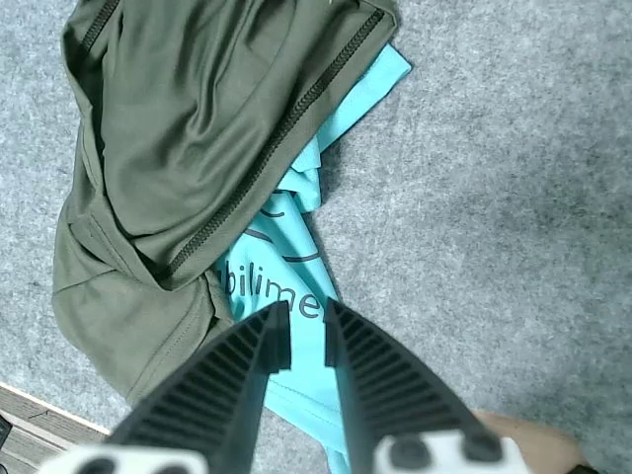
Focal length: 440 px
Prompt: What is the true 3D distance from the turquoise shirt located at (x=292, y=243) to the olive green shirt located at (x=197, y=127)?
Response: approx 8.0 centimetres

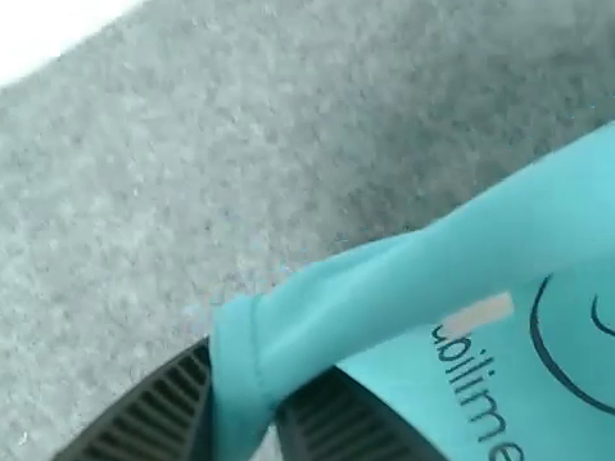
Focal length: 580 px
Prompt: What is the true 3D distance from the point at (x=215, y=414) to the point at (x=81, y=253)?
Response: approx 21.7 centimetres

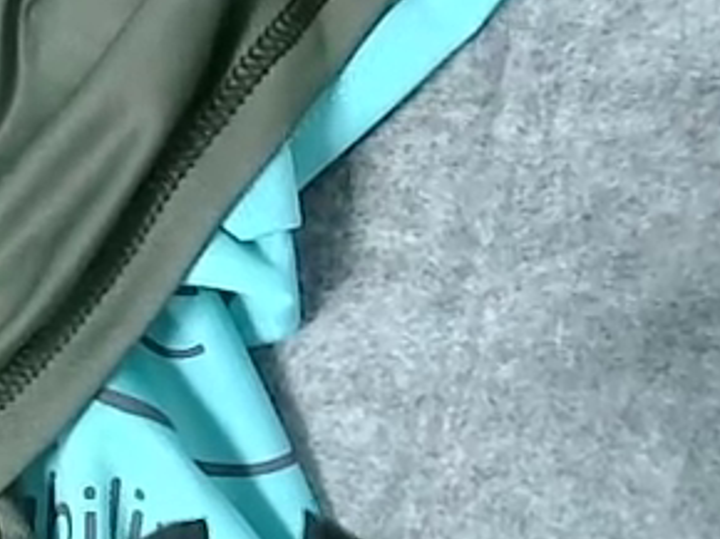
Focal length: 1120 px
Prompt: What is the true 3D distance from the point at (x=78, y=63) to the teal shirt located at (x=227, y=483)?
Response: approx 9.1 centimetres

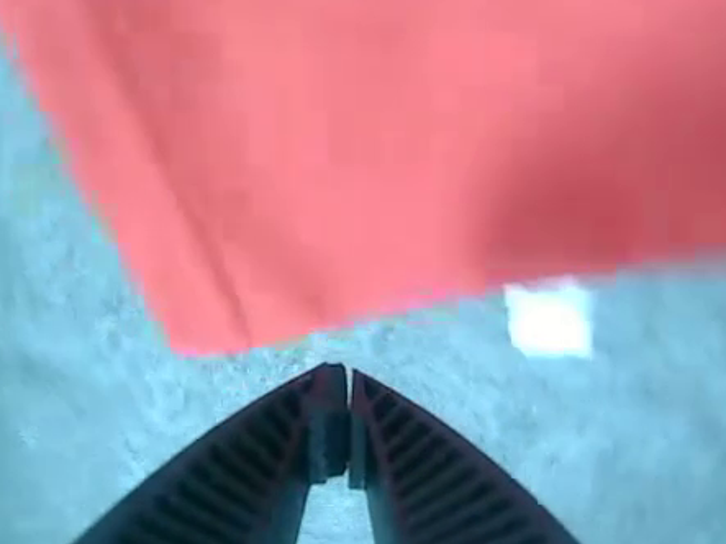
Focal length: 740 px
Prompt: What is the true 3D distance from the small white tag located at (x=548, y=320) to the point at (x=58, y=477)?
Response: approx 15.2 centimetres

